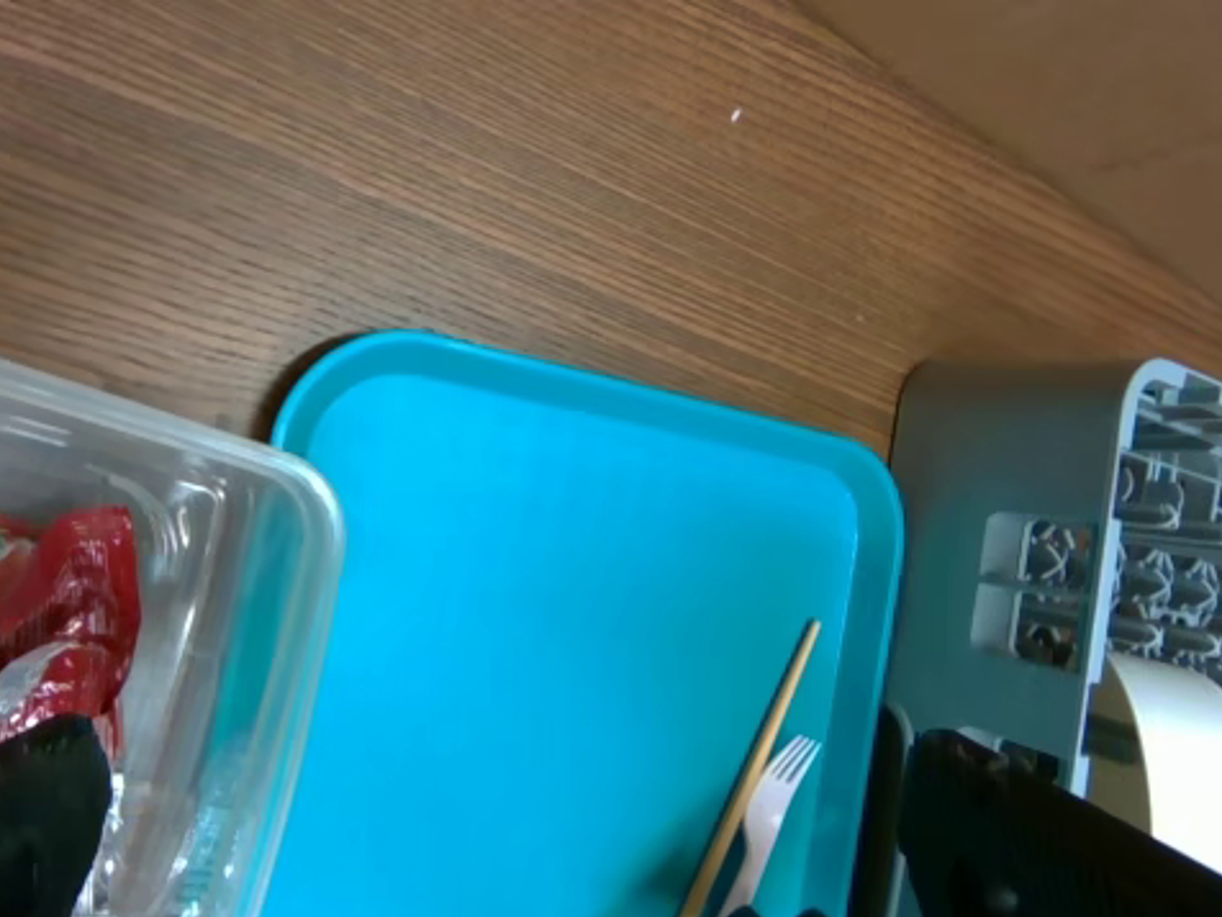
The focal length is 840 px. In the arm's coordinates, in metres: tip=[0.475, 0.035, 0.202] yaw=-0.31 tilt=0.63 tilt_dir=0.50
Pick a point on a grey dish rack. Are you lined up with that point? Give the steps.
Grey dish rack: pixel (1110, 486)
Going straight down, the gripper lands at: (294, 605)
Offset right in the picture ~ 0.323 m
Offset up in the picture ~ 0.024 m
Picture right, in the arm's axes = (cos(yaw), sin(yaw)) = (cos(-0.31), sin(-0.31)) = (0.952, -0.305)
Picture up, in the arm's axes = (-sin(yaw), cos(yaw)) = (0.305, 0.952)
Move = offset right * picture right + offset up * picture up = 0.323 * (0.952, -0.305) + 0.024 * (0.305, 0.952) = (0.315, -0.076) m
Target = tip + move = (0.475, 0.035) + (0.315, -0.076) = (0.790, -0.041) m
Length of the move = sqrt(0.315**2 + (-0.076)**2) = 0.324 m
Lined up (within 0.02 m)? 0.324 >= 0.02, so no
